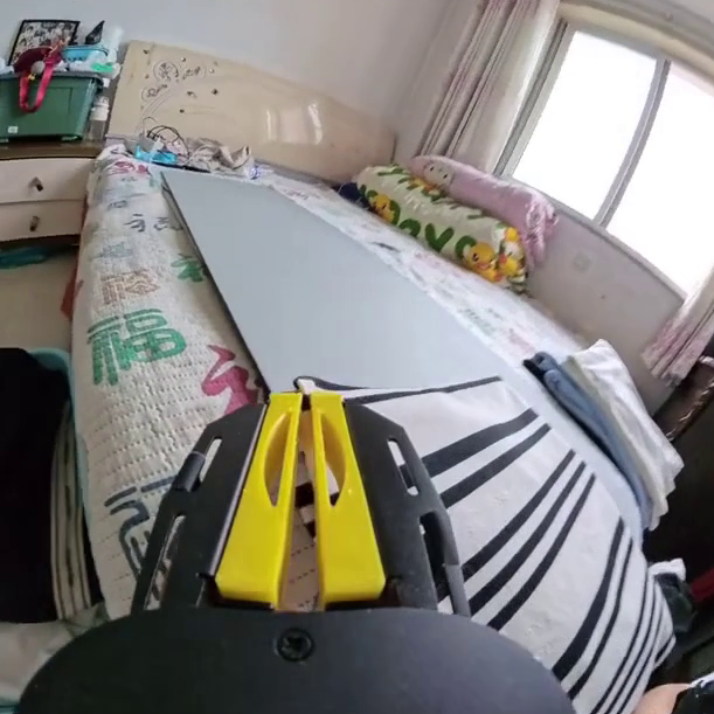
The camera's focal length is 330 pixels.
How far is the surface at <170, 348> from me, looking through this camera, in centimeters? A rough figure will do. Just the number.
31
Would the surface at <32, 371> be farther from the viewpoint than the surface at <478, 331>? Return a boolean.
false
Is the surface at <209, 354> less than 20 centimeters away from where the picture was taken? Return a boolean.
false
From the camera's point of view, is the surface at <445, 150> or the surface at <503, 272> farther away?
surface at <445, 150>
